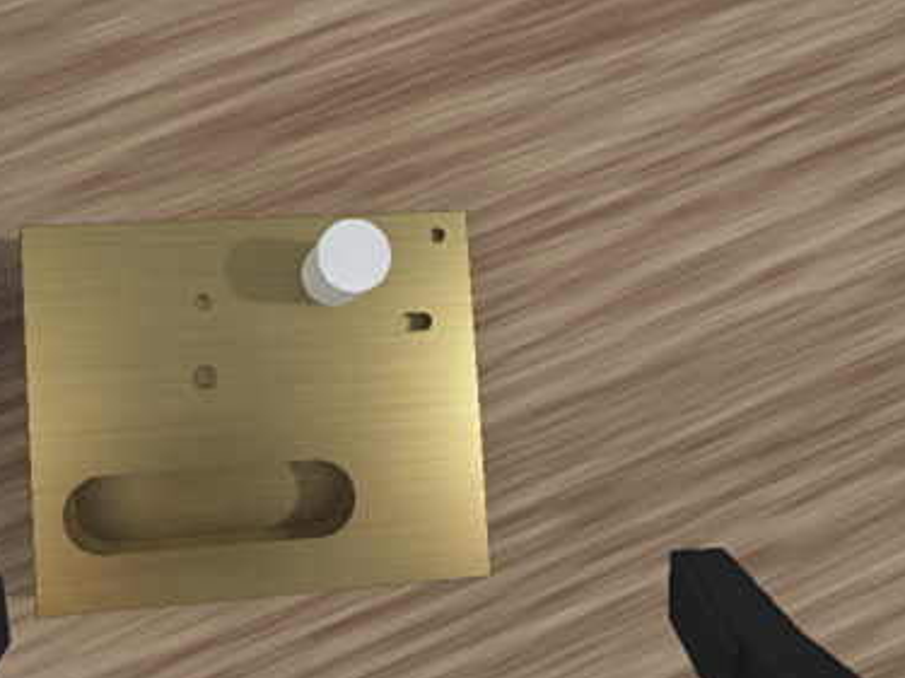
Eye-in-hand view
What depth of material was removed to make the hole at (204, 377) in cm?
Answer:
0.7
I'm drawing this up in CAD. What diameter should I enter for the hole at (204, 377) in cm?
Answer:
0.7
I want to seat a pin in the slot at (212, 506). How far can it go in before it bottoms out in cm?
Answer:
2.9
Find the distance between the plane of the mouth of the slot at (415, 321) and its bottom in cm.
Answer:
1.0
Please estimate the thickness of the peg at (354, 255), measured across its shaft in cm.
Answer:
1.9
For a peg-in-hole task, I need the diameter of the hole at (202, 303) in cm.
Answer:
0.5
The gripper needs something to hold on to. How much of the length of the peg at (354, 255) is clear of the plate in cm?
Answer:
4.4
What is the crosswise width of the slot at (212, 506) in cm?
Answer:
2.2
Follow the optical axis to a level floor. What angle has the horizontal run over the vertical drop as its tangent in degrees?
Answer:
14
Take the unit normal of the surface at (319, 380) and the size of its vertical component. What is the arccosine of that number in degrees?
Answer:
0
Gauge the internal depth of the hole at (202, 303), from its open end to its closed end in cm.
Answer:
0.4
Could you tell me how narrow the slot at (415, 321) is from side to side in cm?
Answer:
0.6
